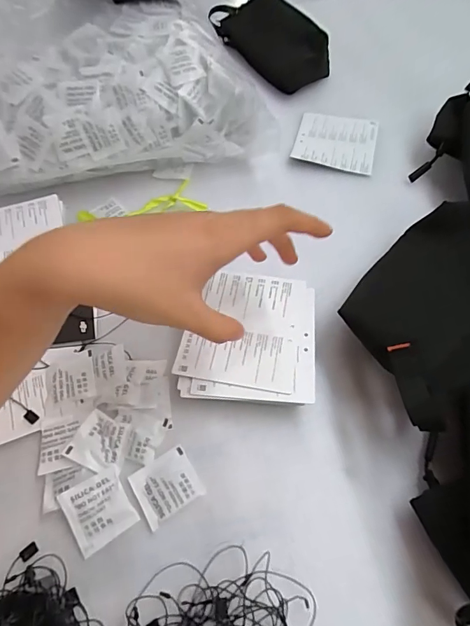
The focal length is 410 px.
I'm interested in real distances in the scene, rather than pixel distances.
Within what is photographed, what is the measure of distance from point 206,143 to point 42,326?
29.8 cm

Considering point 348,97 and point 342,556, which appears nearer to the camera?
point 342,556

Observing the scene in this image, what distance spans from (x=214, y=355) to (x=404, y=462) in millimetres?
155

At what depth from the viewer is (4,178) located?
407mm

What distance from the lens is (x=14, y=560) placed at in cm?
26.3

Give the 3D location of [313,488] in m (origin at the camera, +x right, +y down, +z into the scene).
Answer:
(0.054, 0.122, 0.286)

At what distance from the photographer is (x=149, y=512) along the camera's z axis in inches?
10.78

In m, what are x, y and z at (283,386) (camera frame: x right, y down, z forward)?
(0.035, 0.054, 0.301)

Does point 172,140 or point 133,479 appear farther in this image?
point 172,140

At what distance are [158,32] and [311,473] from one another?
1.537 ft

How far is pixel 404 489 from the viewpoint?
10.97 inches

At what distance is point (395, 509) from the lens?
0.895ft

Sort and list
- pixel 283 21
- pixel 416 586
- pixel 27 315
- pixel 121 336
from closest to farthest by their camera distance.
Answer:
pixel 27 315
pixel 416 586
pixel 121 336
pixel 283 21

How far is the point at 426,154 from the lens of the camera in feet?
1.457

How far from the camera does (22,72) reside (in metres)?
0.407

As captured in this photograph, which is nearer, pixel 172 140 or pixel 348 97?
pixel 172 140

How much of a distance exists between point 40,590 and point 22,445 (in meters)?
0.099

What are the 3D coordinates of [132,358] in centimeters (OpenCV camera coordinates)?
(-8.5, 3.8, 33.9)

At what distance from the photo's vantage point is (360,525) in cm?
27.2

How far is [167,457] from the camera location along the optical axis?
296 millimetres

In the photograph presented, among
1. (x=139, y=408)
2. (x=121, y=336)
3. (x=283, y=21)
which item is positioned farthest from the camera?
(x=283, y=21)

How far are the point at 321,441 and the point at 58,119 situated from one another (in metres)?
0.384

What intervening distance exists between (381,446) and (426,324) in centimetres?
9.4
